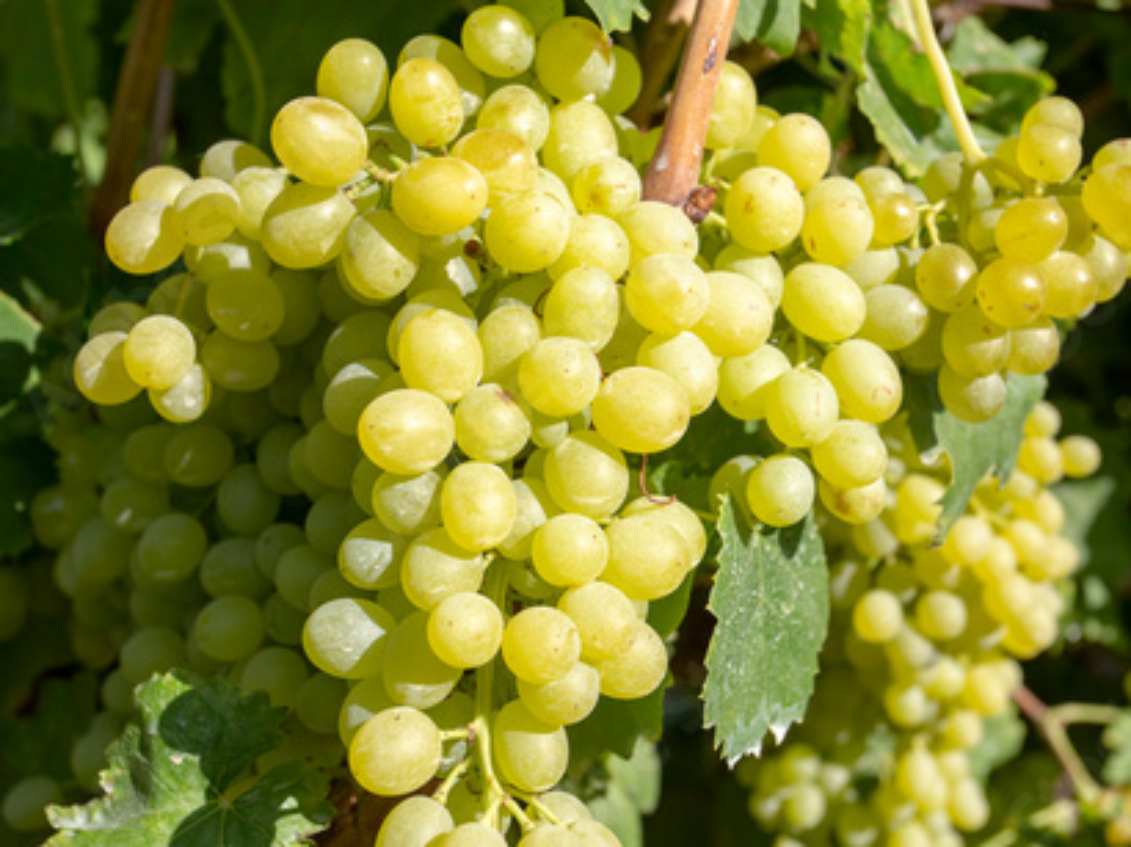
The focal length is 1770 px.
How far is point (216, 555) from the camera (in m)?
0.421
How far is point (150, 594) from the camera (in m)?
0.443
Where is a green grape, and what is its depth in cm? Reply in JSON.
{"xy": [318, 142], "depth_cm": 36.5}
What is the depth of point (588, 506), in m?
0.366
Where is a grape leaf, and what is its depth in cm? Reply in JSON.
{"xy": [765, 633], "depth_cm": 41.1}
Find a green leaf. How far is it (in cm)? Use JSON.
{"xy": [197, 779], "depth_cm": 38.8}
